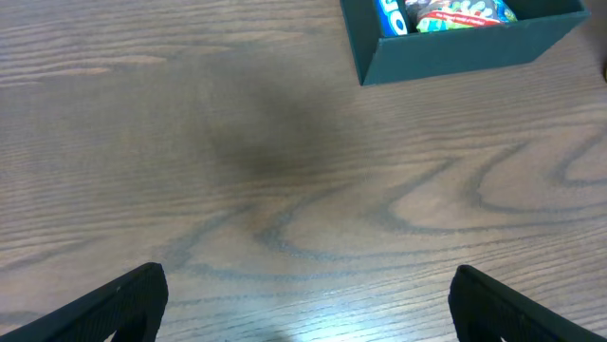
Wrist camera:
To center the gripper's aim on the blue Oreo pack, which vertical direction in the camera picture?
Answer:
Up
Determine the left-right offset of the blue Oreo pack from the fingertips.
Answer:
Right 88 millimeters
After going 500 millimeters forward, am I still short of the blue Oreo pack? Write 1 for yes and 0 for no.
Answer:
0
